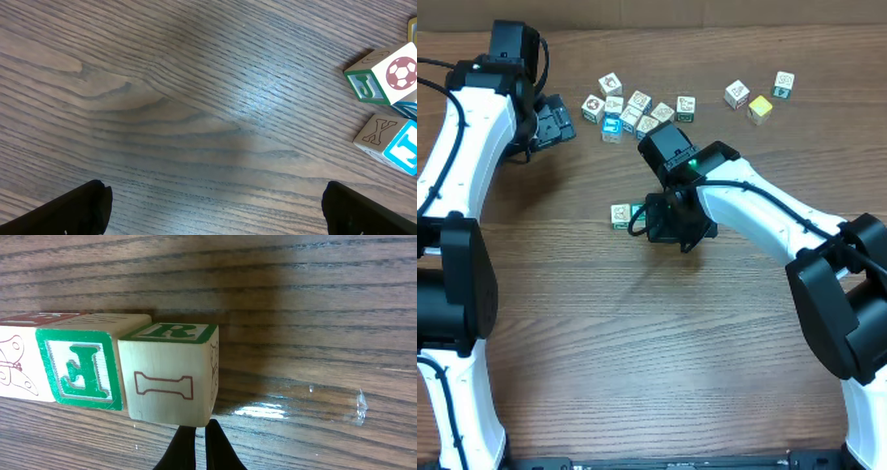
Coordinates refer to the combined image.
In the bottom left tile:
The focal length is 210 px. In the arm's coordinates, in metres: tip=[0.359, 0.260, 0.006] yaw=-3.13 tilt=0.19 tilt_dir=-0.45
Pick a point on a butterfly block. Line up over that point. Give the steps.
Butterfly block: at (16, 374)
Spot straight below the gripper: (209, 414)
Gap right in the picture: about -0.072 m
Gap up in the picture: about 0.028 m
Picture right, in the arm's axes = (cos(yaw), sin(yaw)) = (cos(-3.13), sin(-3.13)) = (-1.000, -0.012)
Picture up, in the arm's axes = (-sin(yaw), cos(yaw)) = (0.012, -1.000)
Move = gap right * picture right + gap up * picture up = -0.072 * (-1.000, -0.012) + 0.028 * (0.012, -1.000) = (0.072, -0.027) m
New position = tip + move = (0.359, 0.260) + (0.072, -0.027) = (0.431, 0.233) m
Length of the move = sqrt(0.072^2 + (-0.027)^2) = 0.077 m
Already lined up (within 0.02 m)? 0.077 >= 0.02, so no
